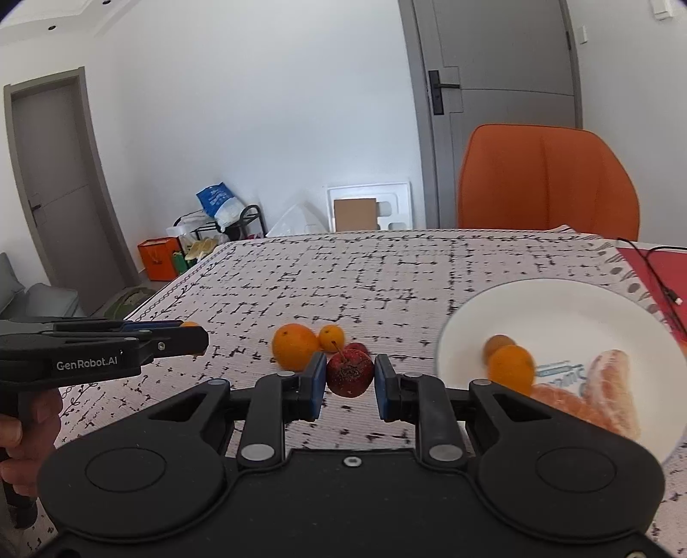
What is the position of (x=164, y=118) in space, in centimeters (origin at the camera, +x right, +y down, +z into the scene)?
(-132.7, -116.3, 175.2)

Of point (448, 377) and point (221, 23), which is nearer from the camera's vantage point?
point (448, 377)

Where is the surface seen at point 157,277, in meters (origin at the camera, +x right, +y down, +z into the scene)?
(-1.637, -0.053, 2.335)

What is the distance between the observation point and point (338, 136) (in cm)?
160.3

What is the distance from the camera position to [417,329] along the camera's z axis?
0.953 ft

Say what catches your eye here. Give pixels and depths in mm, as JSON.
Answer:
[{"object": "white plate", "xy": [558, 309], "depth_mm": 245}, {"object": "small red fruit", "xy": [350, 371], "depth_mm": 119}]

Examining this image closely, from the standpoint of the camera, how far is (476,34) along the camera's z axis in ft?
3.677

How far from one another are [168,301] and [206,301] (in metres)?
0.074

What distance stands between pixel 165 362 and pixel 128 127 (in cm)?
256.9

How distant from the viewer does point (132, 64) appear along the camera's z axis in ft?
5.122

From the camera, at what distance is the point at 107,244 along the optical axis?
2.149 meters

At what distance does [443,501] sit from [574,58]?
1853mm

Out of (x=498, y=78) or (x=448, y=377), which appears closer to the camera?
(x=448, y=377)

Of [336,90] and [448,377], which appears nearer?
[448,377]

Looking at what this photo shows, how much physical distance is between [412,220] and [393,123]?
0.539m

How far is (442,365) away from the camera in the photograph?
7.80 inches

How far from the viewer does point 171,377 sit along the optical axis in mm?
275

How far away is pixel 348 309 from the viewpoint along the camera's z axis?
334 mm
